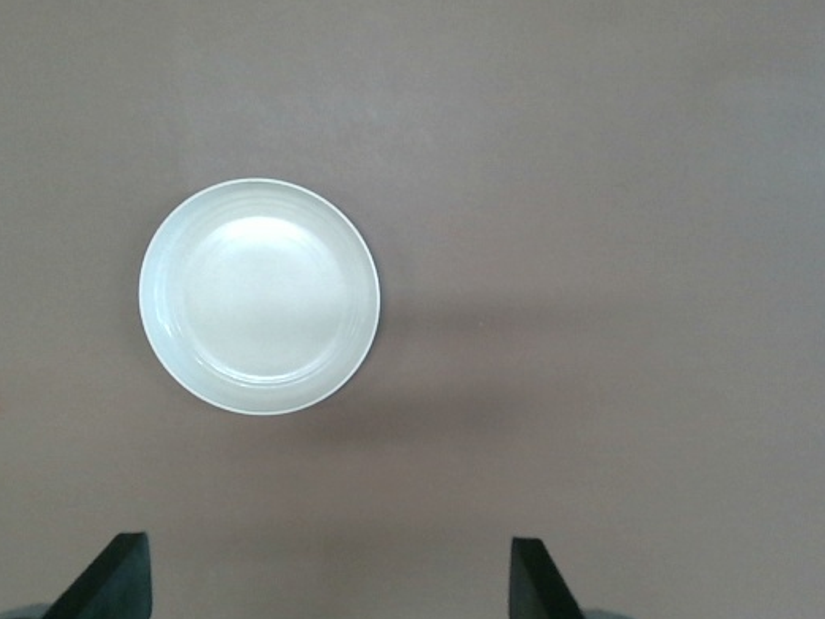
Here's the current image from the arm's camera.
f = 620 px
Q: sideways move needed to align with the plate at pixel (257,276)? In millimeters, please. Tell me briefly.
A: Just about 88 millimeters to the left.
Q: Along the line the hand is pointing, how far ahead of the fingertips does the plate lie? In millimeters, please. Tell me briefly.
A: 373 millimeters.
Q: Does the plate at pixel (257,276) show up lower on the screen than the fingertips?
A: No.
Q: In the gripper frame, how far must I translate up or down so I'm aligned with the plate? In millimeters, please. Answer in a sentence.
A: Shift 61 millimeters up to line up.
